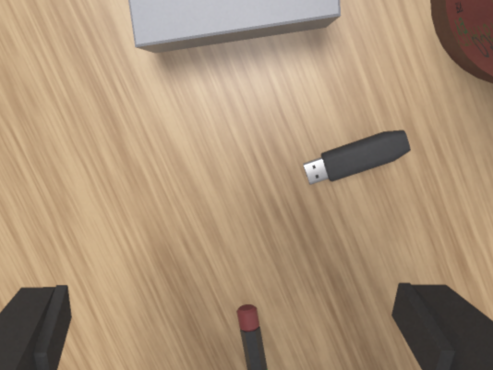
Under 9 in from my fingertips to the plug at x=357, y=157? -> yes
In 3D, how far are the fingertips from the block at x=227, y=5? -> Close to 9.1 cm.
